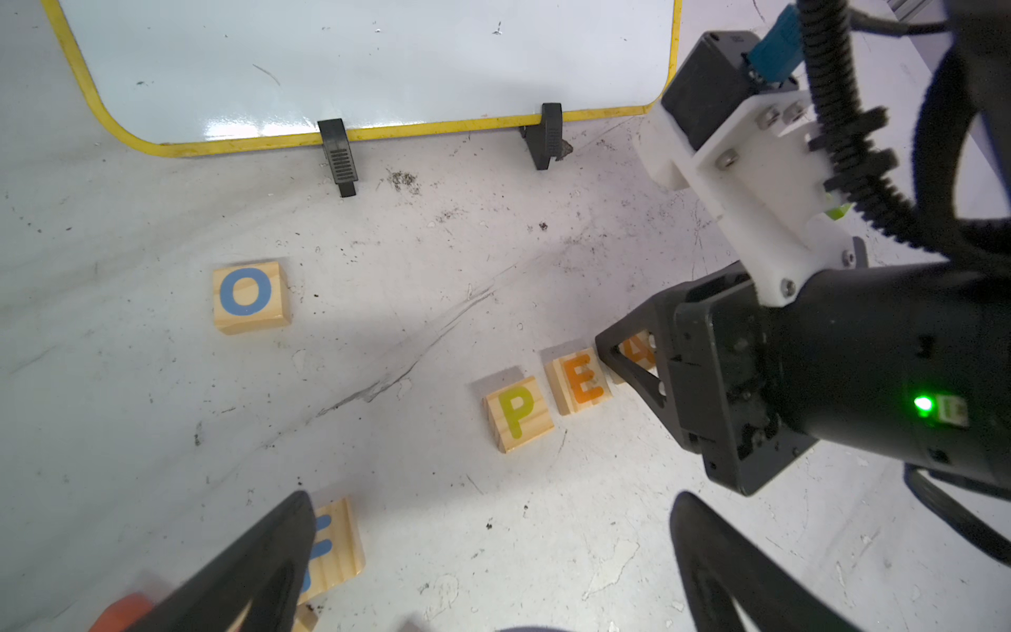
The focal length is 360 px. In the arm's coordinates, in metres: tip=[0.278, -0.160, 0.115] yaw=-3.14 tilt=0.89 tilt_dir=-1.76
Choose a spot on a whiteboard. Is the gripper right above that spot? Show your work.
Whiteboard: pixel (212, 71)
Spot straight below the gripper: (454, 494)
Error right in the picture: about -0.138 m
Error up in the picture: about 0.186 m
Picture right, in the arm's axes = (cos(yaw), sin(yaw)) = (cos(-3.14), sin(-3.14)) = (-1.000, -0.002)
Picture up, in the arm's axes = (-sin(yaw), cos(yaw)) = (0.002, -1.000)
Move = error right * picture right + error up * picture up = -0.138 * (-1.000, -0.002) + 0.186 * (0.002, -1.000) = (0.138, -0.186) m
New position = tip + move = (0.278, -0.160) + (0.138, -0.186) = (0.416, -0.346) m
Distance to move = sqrt(0.138^2 + (-0.186)^2) = 0.232 m
Lined up (within 0.02 m)? 0.232 >= 0.02, so no
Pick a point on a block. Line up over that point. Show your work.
Block: pixel (250, 288)
Spot straight below the gripper: (454, 494)
Error right in the picture: about -0.109 m
Error up in the picture: about 0.090 m
Picture right, in the arm's axes = (cos(yaw), sin(yaw)) = (cos(-3.14), sin(-3.14)) = (-1.000, -0.002)
Picture up, in the arm's axes = (-sin(yaw), cos(yaw)) = (0.002, -1.000)
Move = error right * picture right + error up * picture up = -0.109 * (-1.000, -0.002) + 0.090 * (0.002, -1.000) = (0.109, -0.090) m
New position = tip + move = (0.278, -0.160) + (0.109, -0.090) = (0.387, -0.250) m
Distance to move = sqrt(0.109^2 + (-0.090)^2) = 0.141 m
Lined up already (within 0.02 m)? 0.141 >= 0.02, so no
